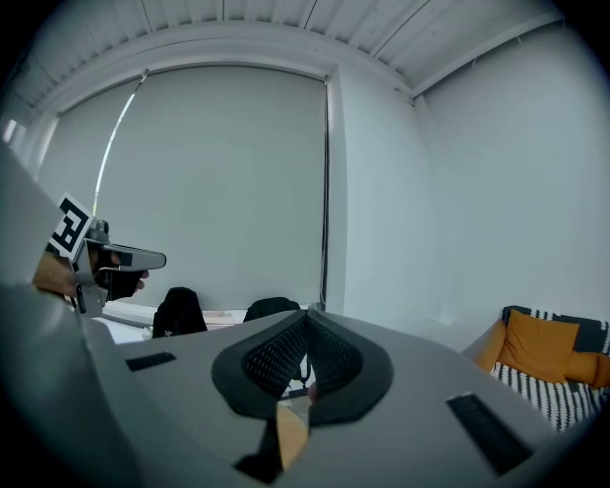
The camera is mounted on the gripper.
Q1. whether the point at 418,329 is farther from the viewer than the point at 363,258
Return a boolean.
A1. true

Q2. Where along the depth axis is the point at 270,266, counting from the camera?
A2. 88.1 cm

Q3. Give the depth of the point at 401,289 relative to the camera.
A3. 91.2 cm

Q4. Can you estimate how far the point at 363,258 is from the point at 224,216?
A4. 81.6 cm

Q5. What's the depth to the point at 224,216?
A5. 78.5 cm

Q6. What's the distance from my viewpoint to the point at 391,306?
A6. 88.8 cm

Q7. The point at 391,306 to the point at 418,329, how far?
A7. 55.5 cm

